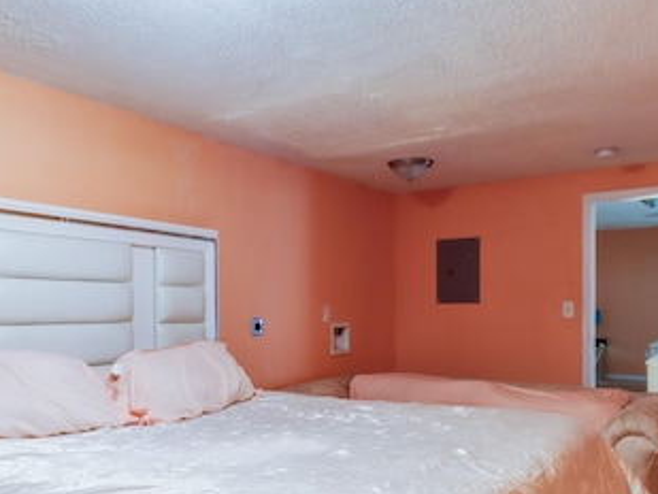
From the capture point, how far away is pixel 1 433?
1.86 metres

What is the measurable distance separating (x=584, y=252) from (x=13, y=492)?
13.5ft

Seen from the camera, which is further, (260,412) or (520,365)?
(520,365)

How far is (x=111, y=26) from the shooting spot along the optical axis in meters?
2.26

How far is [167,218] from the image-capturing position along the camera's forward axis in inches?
129

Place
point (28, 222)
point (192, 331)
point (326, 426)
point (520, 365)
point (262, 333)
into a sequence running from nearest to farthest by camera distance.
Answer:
point (326, 426)
point (28, 222)
point (192, 331)
point (262, 333)
point (520, 365)

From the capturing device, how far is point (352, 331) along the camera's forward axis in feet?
15.4

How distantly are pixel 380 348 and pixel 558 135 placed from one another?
2.18 meters

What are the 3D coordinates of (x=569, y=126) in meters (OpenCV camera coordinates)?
(1.28, -0.62, 3.52)

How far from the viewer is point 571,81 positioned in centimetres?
288

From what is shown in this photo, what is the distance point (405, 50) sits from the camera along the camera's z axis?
8.27ft

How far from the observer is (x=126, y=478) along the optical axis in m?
1.39

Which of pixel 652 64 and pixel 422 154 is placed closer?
pixel 652 64

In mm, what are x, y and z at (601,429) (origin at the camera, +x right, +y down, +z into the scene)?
(1339, 905, 3067)

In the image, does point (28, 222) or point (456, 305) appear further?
point (456, 305)

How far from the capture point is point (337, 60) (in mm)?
2601

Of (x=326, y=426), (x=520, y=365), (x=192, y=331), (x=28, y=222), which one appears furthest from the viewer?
(x=520, y=365)

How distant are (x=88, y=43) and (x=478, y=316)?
139 inches

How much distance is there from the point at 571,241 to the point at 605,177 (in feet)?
1.56

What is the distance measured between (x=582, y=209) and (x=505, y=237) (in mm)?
569

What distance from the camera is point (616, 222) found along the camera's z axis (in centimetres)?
801

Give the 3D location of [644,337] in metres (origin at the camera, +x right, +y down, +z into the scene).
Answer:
(4.12, 1.22, 8.34)

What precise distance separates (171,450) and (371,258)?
3423 millimetres
